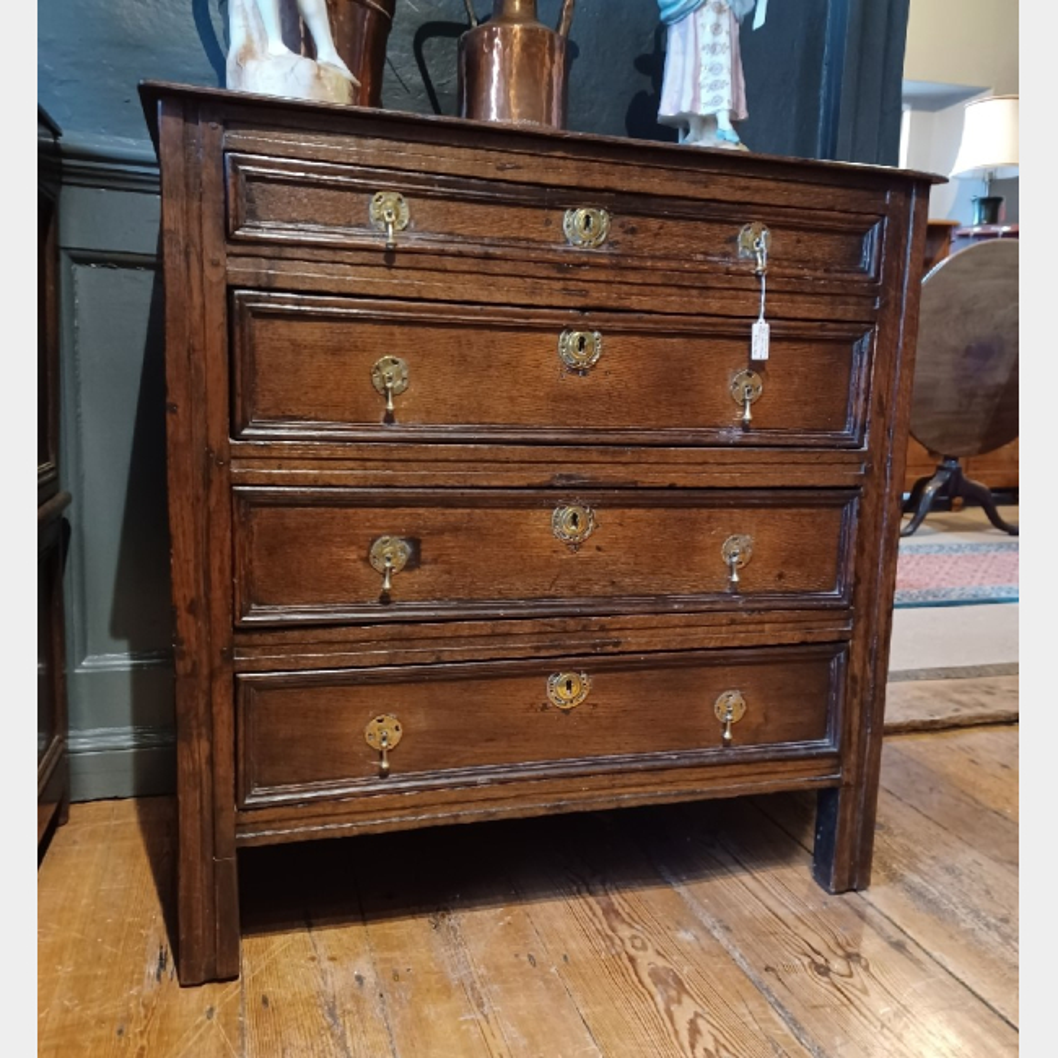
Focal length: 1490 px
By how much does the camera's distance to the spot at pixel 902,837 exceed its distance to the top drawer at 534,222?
I'd say 0.42 metres.
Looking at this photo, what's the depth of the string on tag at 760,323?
That's 1.84 metres.
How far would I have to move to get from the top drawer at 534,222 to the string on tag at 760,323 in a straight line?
Estimated: 0.31 metres.
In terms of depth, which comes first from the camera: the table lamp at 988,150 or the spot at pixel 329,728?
That's the spot at pixel 329,728.
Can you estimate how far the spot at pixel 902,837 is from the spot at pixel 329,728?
It comes to 0.90 metres.
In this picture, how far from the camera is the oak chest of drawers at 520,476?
Its depth is about 1.79 metres.
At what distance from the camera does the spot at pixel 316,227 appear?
Its depth is about 1.68 metres.
